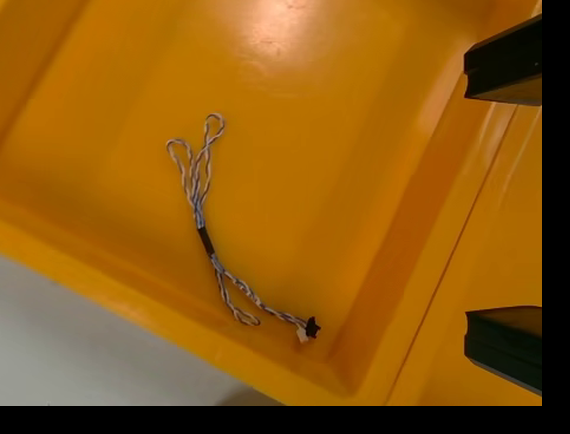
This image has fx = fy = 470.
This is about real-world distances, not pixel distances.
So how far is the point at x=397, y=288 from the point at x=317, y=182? roughly 94 millimeters
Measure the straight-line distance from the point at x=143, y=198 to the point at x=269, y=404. roughly 161 millimeters
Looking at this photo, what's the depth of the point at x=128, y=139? roughly 318 millimeters
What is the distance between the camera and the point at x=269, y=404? roughly 308 millimeters
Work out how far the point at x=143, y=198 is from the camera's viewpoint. roughly 314 millimeters
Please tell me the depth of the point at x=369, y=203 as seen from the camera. roughly 329 millimeters
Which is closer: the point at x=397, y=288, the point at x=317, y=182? the point at x=397, y=288
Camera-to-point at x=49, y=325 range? roughly 301 millimeters
